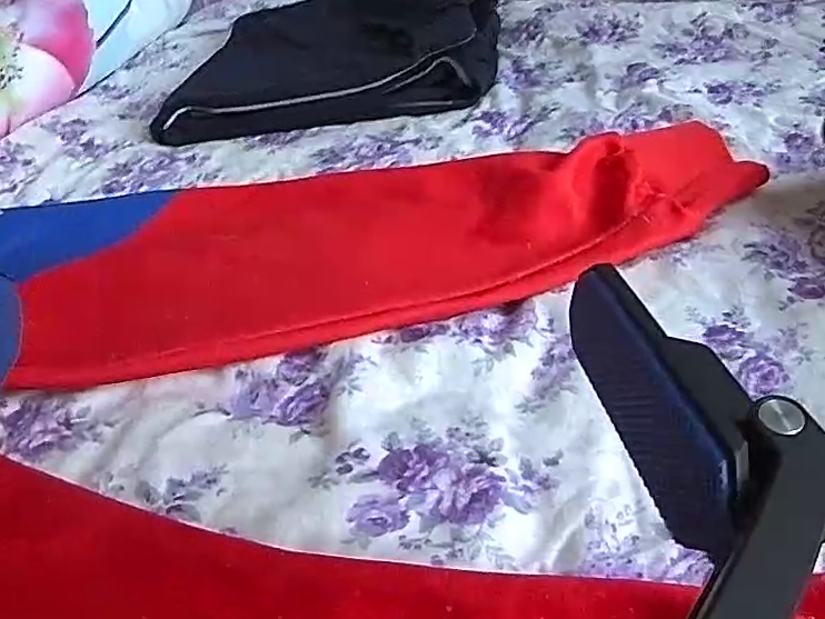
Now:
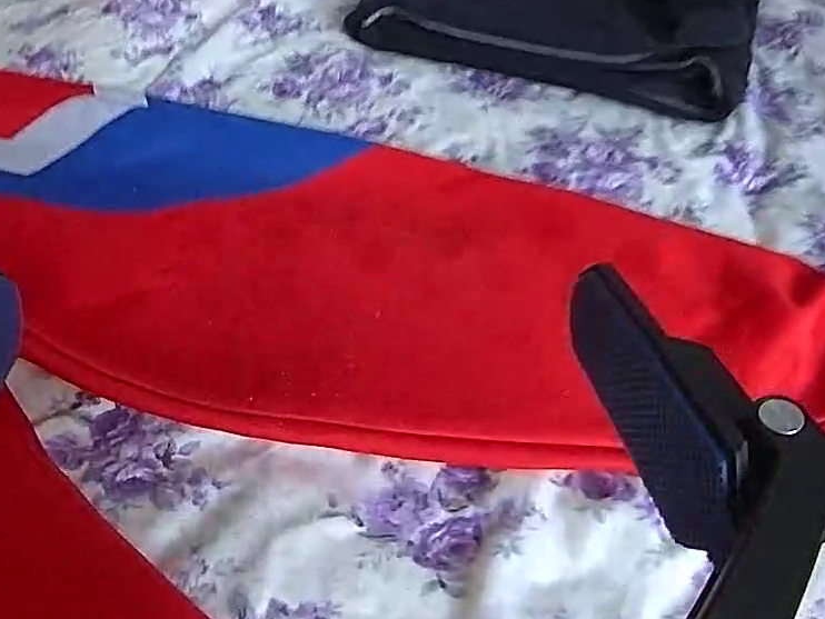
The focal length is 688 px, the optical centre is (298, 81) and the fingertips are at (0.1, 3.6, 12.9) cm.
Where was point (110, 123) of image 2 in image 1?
out of view
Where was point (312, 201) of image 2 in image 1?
[146, 239]
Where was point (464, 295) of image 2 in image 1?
[278, 253]
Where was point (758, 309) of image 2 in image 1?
[515, 186]
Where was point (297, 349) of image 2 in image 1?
[159, 323]
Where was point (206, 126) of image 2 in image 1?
[52, 215]
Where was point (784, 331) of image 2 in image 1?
[544, 192]
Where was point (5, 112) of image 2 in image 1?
out of view
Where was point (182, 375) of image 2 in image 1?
[74, 364]
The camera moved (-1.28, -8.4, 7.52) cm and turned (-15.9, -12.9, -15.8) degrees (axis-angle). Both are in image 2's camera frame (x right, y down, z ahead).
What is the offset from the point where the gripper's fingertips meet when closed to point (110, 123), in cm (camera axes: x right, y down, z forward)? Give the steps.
In image 1: out of view, so can't triangulate
Depth ≈ 34.0 cm
Right of the camera ≈ -9.5 cm
Down from the camera ≈ 2.2 cm
From the fingertips = (right, down, depth) − fingertips = (-9.5, 2.2, 34.0) − (0.1, 3.6, 12.9) = (-9.6, -1.4, 21.1) cm
Between the fingers? no
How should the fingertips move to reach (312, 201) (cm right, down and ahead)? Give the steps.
In image 1: (146, 239)
Lens distortion: small
Without the rotation = (146, 239) rotated by (15.9, 12.9, 15.8) degrees = (294, 21)
Parallax in y = 21 − 201 = -180 px
Pixels from centre = 21 − 81 = -60 px
Depth = (focal length × move down − pixels from centre × move ahead) / parallax = (688 × (-8.4) − (-60) × 7.52) / (-180) = (-5779.2 − (-451.2)) / (-180) = -5328 / (-180) = 29.6 cm
Right of the camera = (x − centre x) × depth / focal length = (312 − 298) × 29.6 / 688 = 0.6 cm
Down from the camera = (y − centre y) × depth / focal length = (201 − 81) × 29.6 / 688 = 5.2 cm
From the fingertips = (right, down, depth) − fingertips = (0.6, 5.2, 29.6) − (0.1, 3.6, 12.9) = (0.5, 1.6, 16.7) cm
Between the fingers? no
